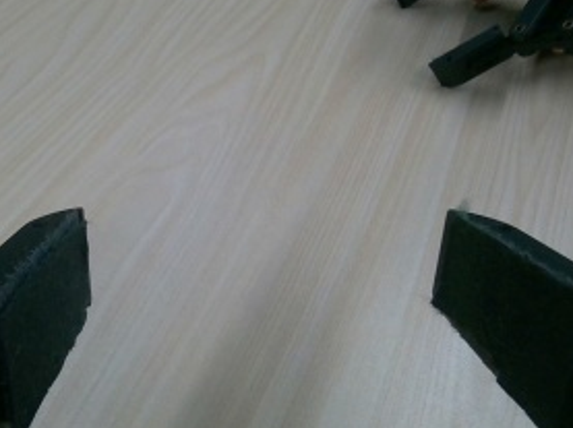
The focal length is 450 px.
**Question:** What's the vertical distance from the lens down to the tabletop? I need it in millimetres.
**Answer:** 191 mm

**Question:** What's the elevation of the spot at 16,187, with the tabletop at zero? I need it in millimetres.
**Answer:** 0 mm

